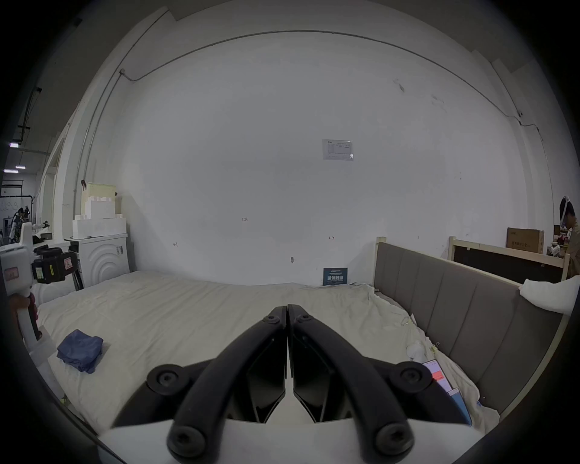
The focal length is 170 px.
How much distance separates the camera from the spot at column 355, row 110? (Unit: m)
approximately 1.087 m

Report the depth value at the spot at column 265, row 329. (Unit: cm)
approximately 7.6 cm

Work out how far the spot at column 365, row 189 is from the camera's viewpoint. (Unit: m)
approximately 1.134 m

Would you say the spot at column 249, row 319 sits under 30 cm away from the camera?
no

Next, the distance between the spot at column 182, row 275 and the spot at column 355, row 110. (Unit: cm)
approximately 196.7 cm

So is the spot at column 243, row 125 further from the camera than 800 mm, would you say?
yes

